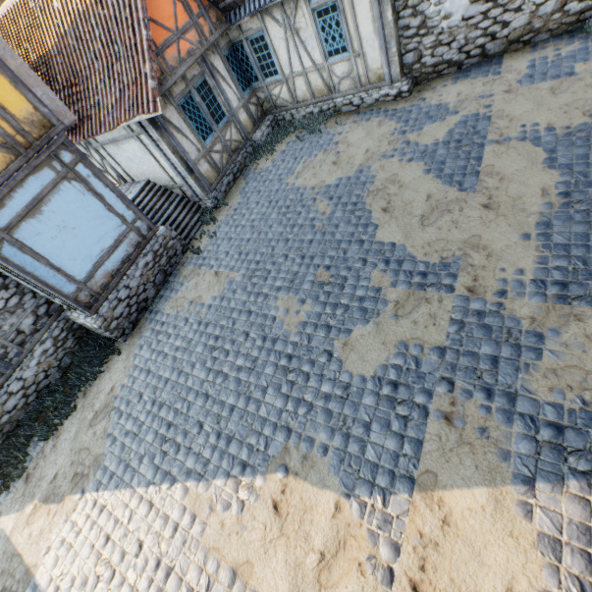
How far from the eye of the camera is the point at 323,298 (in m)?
6.53

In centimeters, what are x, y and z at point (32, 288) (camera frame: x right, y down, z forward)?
(-659, -19, 777)

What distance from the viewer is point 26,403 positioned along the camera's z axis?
798 cm

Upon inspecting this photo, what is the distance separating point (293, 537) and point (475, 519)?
238cm

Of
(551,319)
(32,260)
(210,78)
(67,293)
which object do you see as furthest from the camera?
(210,78)

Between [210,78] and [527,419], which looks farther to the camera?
[210,78]

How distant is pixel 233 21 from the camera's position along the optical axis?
9.32m

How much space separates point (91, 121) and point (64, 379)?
23.6 ft

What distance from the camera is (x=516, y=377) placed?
4403 mm

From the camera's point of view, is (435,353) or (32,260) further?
(32,260)

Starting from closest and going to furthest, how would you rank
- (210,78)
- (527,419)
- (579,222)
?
(527,419) < (579,222) < (210,78)

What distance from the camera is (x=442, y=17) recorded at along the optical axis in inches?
330

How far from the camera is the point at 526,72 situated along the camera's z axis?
8031 millimetres

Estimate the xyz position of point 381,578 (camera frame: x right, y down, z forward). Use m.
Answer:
(1.03, 3.41, 3.78)

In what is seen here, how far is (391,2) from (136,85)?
675cm

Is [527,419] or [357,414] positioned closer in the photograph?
[527,419]

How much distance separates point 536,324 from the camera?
4.69m

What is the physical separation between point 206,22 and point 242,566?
12484mm

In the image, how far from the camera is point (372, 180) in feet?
26.4

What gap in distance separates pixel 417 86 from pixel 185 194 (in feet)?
26.3

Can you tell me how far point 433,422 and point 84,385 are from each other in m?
8.17

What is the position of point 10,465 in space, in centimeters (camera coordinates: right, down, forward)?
(-666, 396, 719)

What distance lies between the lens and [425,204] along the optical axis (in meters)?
6.88
